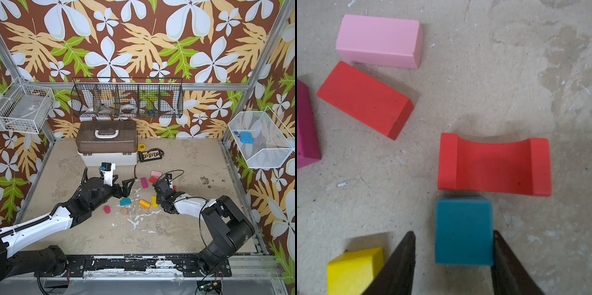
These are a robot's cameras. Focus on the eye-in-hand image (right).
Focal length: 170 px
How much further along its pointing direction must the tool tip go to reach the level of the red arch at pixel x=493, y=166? 2.2 cm.
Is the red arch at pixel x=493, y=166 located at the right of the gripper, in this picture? Yes.
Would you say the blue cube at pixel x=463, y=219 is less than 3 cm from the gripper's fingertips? Yes.
